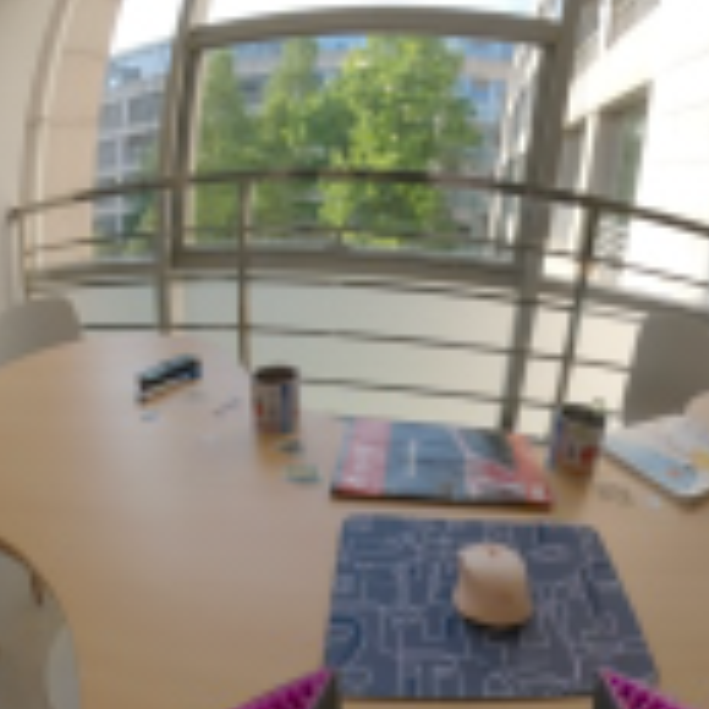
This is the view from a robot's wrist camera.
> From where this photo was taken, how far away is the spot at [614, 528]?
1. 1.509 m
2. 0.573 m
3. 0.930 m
2.
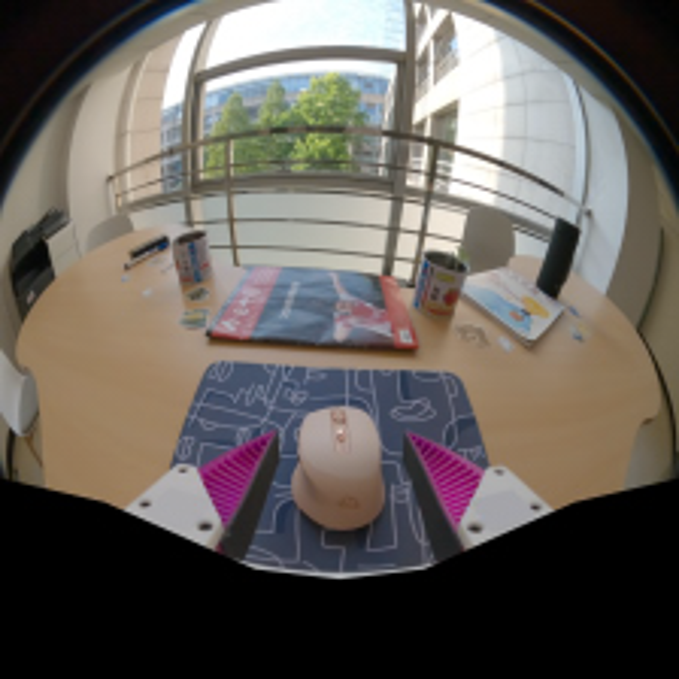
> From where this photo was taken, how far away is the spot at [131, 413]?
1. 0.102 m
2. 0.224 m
2.
